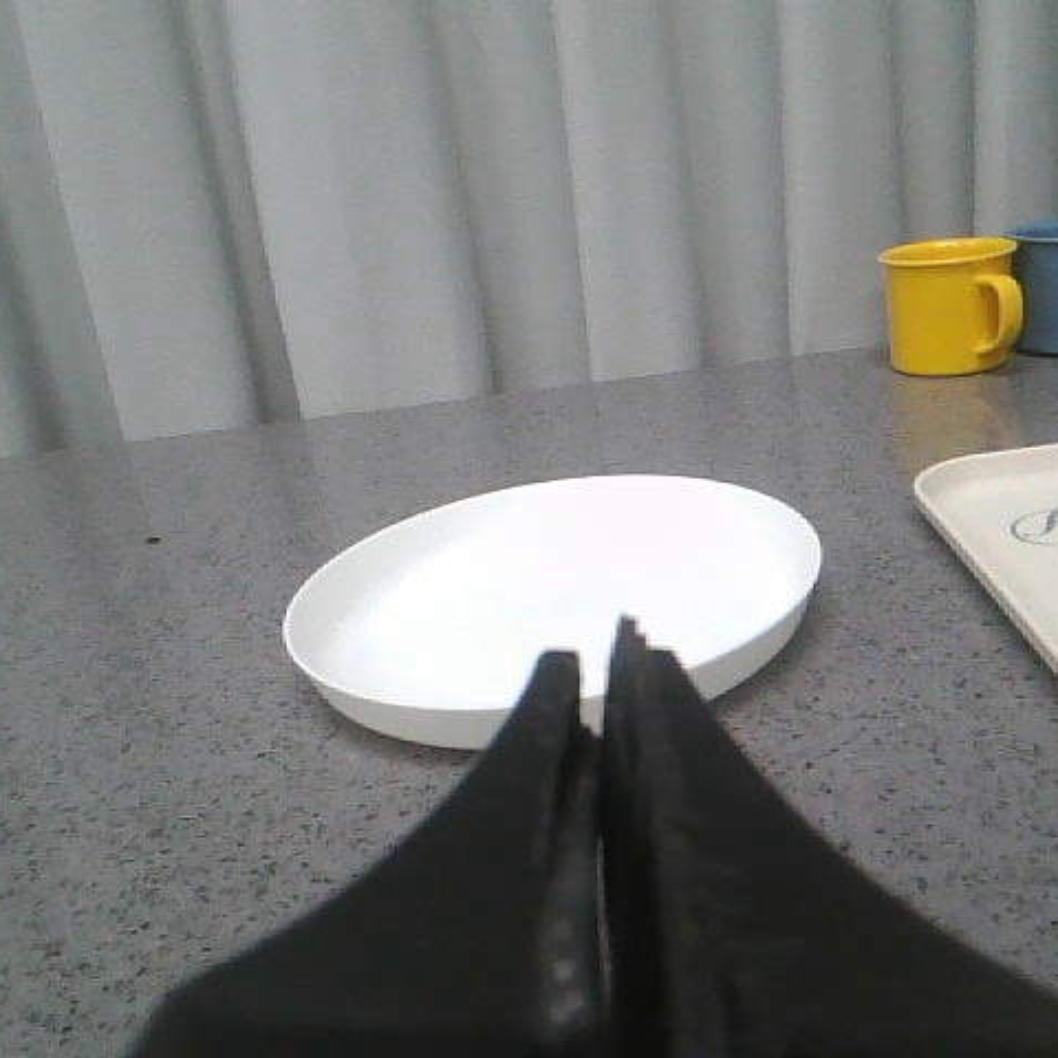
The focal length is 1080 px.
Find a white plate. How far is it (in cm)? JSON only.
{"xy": [558, 598], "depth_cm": 40.3}
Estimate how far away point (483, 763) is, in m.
0.09
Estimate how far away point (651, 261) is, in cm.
69.8
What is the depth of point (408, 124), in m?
0.66
